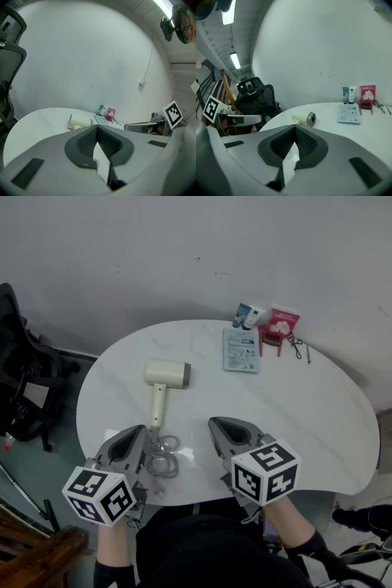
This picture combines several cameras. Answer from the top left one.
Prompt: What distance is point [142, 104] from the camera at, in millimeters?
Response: Approximately 713 millimeters.

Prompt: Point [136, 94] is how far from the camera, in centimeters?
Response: I'd say 63.6 centimeters.

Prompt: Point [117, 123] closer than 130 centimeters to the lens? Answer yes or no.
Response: yes

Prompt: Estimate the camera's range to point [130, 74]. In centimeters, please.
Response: 55.3 centimeters from the camera.

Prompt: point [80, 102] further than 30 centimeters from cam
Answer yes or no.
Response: yes

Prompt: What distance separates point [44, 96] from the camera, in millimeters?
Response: About 407 millimeters from the camera.

